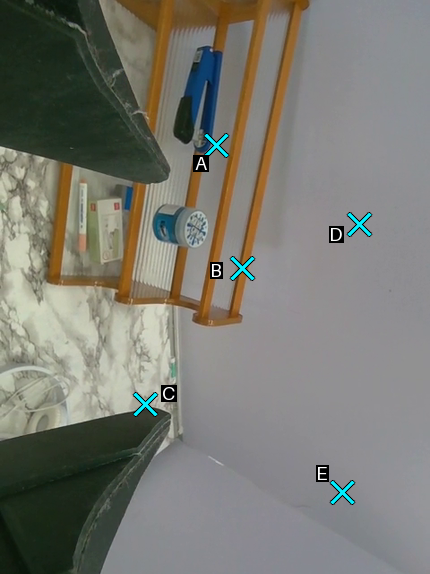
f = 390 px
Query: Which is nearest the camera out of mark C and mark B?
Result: Out of mark C and mark B, closest to the camera is mark B.
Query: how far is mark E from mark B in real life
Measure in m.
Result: The straight-line distance between mark B and mark E is 0.585 meters.
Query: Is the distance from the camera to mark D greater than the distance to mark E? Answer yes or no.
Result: no
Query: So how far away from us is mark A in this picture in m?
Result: Mark A lies at roughly 0.715 meters from the camera.
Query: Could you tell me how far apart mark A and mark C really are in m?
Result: Measured point to point, mark A and mark C are 0.641 meters apart.
